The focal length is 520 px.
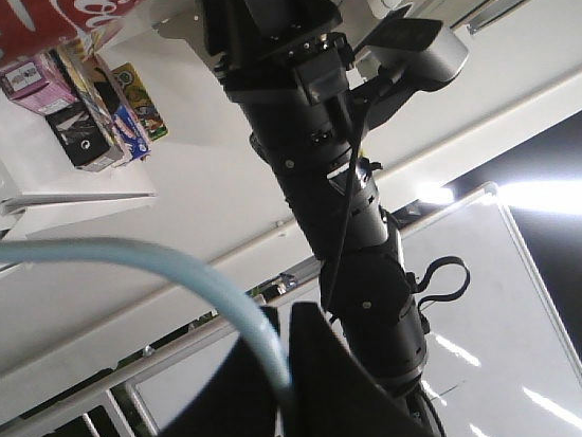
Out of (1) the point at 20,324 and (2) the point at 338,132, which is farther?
(1) the point at 20,324

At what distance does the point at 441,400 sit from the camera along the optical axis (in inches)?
44.00

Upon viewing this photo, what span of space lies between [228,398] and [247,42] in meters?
0.212

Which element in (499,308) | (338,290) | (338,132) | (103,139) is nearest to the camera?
(338,132)

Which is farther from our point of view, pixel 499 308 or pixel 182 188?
pixel 182 188

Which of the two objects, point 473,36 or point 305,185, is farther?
point 473,36

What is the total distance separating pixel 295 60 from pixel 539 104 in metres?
1.366

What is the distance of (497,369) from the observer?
3.668ft

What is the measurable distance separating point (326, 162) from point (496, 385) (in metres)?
0.984

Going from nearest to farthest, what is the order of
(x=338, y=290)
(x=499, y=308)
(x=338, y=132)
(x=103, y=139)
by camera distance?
(x=338, y=132), (x=338, y=290), (x=103, y=139), (x=499, y=308)

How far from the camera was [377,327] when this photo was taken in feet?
1.210

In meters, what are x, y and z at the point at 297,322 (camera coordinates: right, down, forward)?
(0.001, 0.021, 0.106)

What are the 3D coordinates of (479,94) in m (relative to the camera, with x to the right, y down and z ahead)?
(0.505, -0.331, 1.406)

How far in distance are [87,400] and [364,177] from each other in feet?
2.949

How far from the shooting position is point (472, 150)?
1.411 metres

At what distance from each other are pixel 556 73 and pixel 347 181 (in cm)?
135.8

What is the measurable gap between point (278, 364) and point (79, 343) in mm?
1356

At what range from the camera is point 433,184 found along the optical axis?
4.611 ft

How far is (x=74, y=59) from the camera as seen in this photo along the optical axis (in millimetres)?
610

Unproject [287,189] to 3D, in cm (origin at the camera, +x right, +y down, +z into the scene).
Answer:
(-0.2, -1.8, 32.8)

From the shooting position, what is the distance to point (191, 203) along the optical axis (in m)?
1.327

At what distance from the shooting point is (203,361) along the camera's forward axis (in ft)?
3.474

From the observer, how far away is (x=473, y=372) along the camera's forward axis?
111.2 cm
